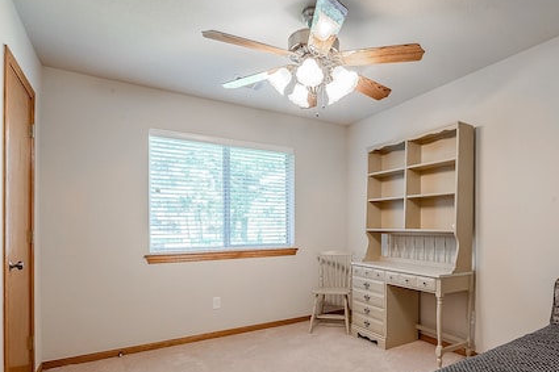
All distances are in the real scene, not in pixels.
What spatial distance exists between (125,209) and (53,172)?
2.03ft

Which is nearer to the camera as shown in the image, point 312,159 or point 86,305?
point 86,305

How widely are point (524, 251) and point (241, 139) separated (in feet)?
9.56

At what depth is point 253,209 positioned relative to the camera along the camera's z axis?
13.6ft

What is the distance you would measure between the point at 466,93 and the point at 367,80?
1.33m

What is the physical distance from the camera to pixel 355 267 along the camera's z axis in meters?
3.72

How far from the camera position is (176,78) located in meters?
3.42

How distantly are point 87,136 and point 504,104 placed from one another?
356cm

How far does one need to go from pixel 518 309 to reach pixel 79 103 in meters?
4.01

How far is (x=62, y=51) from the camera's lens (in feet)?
9.91

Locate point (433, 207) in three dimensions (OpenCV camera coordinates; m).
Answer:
(1.52, 0.21, 3.36)

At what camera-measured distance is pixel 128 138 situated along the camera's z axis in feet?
11.8

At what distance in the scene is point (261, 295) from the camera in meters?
4.02

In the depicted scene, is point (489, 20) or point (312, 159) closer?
point (489, 20)

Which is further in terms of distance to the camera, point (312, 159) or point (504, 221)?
point (312, 159)

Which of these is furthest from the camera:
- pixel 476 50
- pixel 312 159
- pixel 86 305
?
pixel 312 159

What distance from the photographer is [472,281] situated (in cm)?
287

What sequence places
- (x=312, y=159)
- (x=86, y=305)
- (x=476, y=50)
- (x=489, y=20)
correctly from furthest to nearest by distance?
1. (x=312, y=159)
2. (x=86, y=305)
3. (x=476, y=50)
4. (x=489, y=20)

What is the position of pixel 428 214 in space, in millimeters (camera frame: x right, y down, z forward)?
(1489, 288, 3402)

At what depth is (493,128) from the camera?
280cm

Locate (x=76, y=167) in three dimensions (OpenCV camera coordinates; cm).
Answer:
(-171, -15, 341)

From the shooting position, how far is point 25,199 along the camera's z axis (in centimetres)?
278

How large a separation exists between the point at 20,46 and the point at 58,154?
1.01 meters
